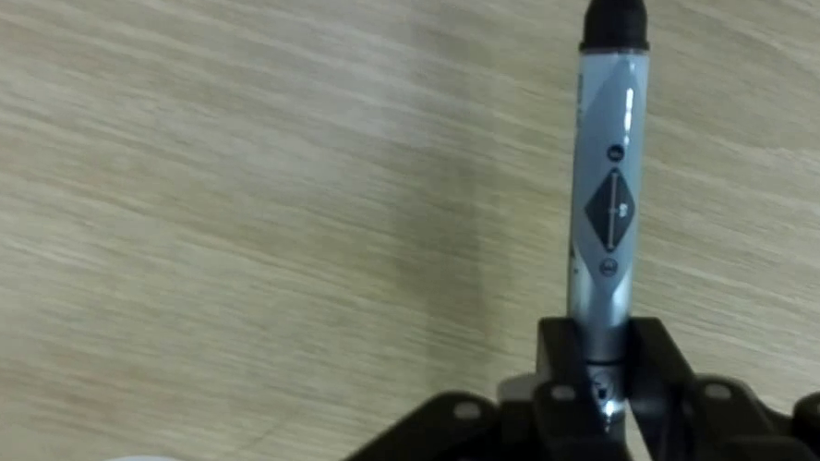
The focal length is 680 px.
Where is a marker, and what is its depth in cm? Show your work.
Location: (611, 80)
Opposite edges: (572, 205), (637, 209)
Span in pixels = √((637 - 572)² + (209 - 205)²) = 65 px
Actual span ≈ 1.5 cm
Distance from the camera = focal length · actual span / span in pixels = 680 · 1.5 / 65 = 15.7 cm
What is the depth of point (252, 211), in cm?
19.0
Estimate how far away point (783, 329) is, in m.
0.210
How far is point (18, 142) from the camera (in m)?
0.182
